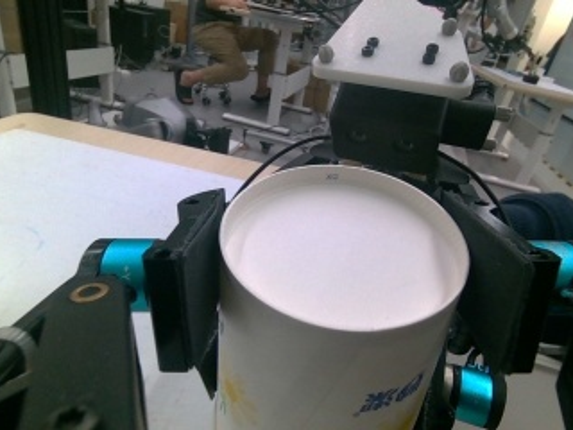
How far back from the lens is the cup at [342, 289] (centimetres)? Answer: 7.6
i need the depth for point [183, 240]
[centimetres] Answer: 7.8
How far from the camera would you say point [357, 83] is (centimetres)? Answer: 14.5
